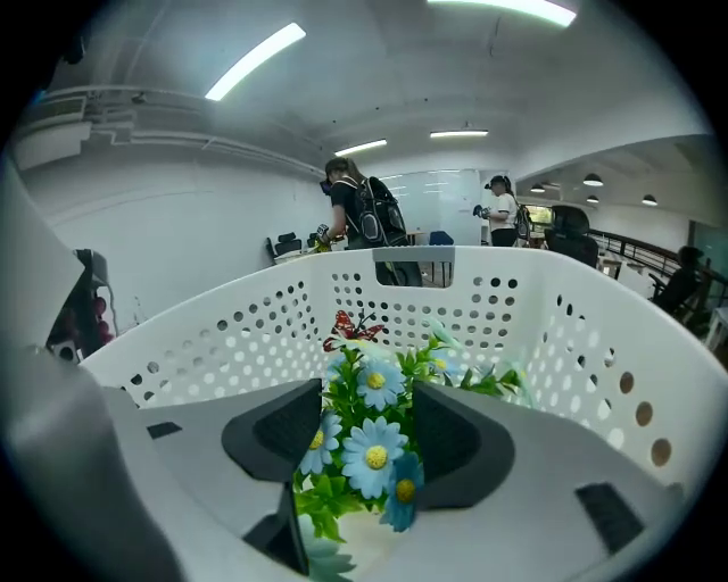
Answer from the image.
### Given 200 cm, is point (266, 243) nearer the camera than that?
No.

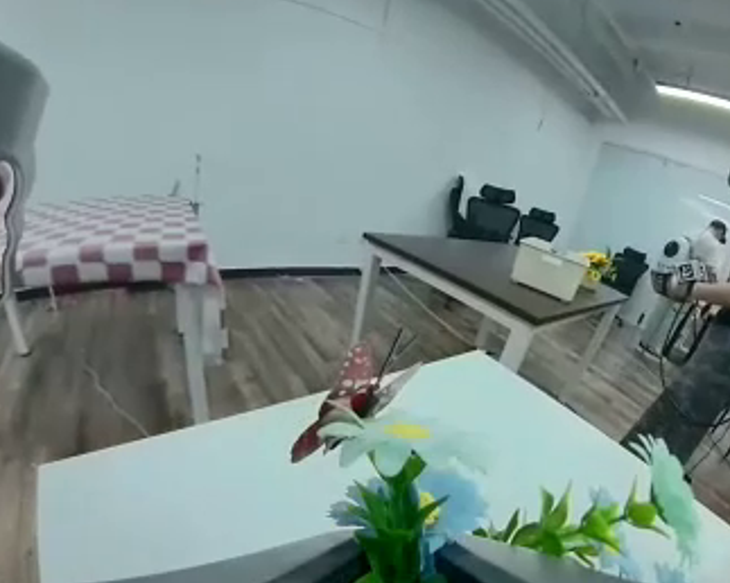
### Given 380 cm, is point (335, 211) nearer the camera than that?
Yes.

